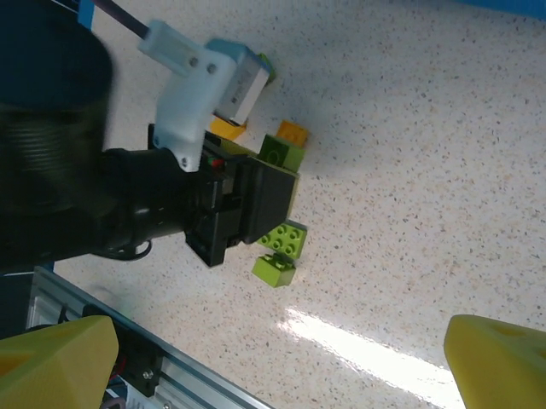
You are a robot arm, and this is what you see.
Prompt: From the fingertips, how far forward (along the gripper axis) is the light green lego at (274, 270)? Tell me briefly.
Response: Roughly 20.4 centimeters.

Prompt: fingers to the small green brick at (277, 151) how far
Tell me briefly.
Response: approx 20.0 centimeters

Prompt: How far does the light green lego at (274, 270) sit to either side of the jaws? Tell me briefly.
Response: Maybe 0.2 centimeters to the left.

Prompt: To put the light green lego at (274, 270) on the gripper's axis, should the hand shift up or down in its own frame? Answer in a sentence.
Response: You'd move down.

